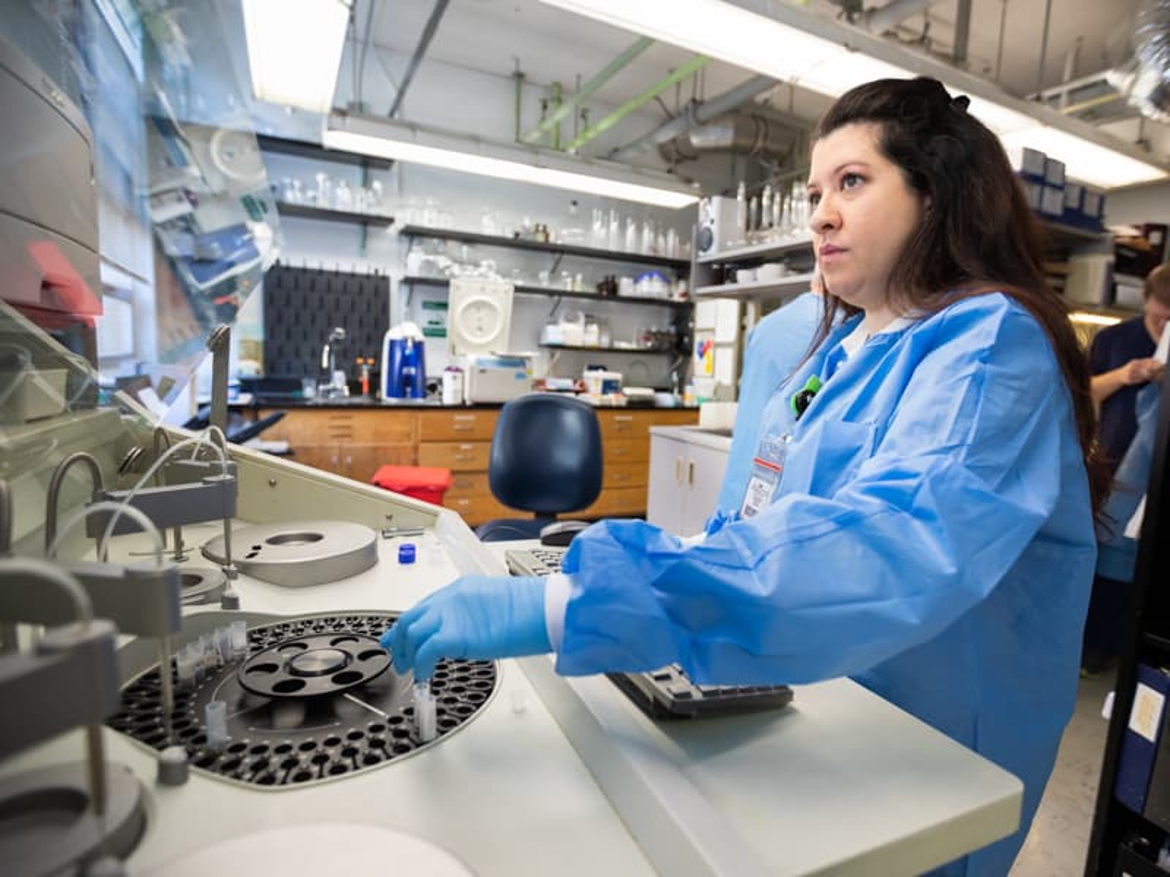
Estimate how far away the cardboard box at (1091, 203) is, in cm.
300.4
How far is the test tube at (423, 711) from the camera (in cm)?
52.1
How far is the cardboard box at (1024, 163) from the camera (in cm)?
271.3
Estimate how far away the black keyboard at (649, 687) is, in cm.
56.5
